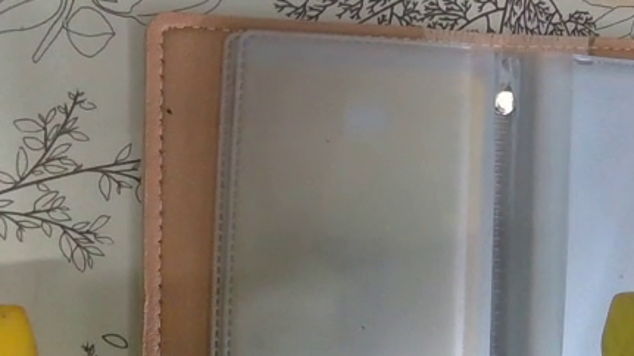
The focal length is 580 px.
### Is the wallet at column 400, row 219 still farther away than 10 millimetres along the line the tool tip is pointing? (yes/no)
yes

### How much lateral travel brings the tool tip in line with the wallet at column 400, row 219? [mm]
Around 18 millimetres right.

